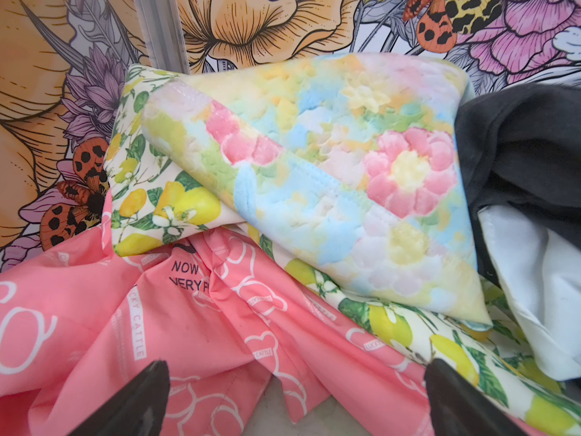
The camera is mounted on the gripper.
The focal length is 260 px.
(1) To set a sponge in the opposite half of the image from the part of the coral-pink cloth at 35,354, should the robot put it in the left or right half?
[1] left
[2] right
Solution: [2]
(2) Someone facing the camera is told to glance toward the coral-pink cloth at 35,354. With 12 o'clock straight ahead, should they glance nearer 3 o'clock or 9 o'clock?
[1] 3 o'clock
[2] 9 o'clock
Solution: [1]
